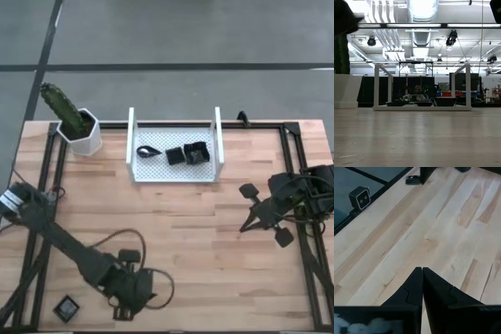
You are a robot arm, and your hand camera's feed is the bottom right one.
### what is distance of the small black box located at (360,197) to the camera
about 388 mm

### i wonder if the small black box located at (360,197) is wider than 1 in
yes

